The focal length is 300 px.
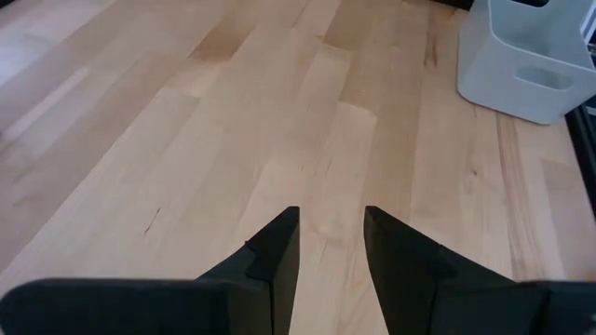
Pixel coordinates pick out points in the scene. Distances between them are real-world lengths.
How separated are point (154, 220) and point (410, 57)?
37.7 centimetres

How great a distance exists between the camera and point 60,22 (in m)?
0.371

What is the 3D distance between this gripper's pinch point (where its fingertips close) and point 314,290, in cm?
14.2

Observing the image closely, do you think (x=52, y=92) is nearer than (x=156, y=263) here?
No

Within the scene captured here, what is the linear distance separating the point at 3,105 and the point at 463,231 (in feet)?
1.499

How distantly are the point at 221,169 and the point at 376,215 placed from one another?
0.690 ft

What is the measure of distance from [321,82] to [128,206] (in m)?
0.246

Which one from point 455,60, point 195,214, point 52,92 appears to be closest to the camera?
point 195,214

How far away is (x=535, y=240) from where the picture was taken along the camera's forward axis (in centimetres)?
27.7

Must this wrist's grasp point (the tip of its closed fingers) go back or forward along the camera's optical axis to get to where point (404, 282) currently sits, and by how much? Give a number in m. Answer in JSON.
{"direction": "back", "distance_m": 0.038}

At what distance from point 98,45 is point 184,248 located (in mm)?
287

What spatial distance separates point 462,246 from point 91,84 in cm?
40.7

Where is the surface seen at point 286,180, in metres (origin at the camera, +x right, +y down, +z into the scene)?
(-0.013, 0.009, 0.283)

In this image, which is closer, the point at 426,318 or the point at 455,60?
the point at 426,318

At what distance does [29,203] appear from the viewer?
0.243 meters

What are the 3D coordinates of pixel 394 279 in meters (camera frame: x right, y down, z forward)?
(0.024, 0.028, 0.076)

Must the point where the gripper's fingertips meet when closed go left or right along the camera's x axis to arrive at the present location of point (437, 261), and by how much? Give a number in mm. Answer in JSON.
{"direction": "right", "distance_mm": 20}

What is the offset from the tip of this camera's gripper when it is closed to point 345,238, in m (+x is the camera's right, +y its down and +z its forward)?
(0.029, 0.039, 0.149)

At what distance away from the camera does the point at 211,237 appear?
0.246m

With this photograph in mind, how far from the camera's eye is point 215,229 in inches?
9.83

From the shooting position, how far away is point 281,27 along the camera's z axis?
42.1 cm

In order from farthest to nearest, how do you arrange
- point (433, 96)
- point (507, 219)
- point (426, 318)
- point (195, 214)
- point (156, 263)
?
1. point (433, 96)
2. point (507, 219)
3. point (195, 214)
4. point (156, 263)
5. point (426, 318)

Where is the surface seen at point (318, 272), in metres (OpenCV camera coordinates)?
(0.014, 0.081, 0.240)

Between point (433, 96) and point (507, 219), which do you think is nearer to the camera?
point (507, 219)

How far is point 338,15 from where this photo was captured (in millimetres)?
456

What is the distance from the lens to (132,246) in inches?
9.22

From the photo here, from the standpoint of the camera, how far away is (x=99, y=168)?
0.268m
